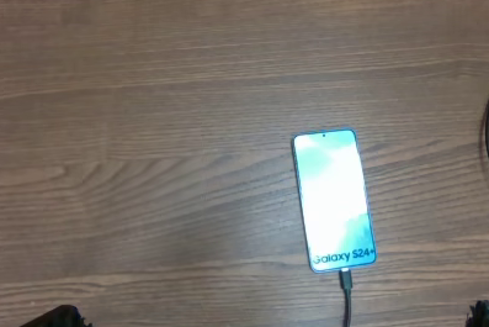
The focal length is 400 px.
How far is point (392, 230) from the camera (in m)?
0.465
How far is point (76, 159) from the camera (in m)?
0.448
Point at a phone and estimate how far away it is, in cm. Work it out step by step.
Location: (330, 175)
Opposite edges: (323, 130), (344, 267)
Size in the image = √((344 - 323)² + (267 - 130)²) = 139 px
Physical size ≈ 15.7 cm
Depth = focal length · physical size / size in the image = 400 · 15.7 / 139 = 45.2 cm
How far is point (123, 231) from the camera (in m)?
0.440
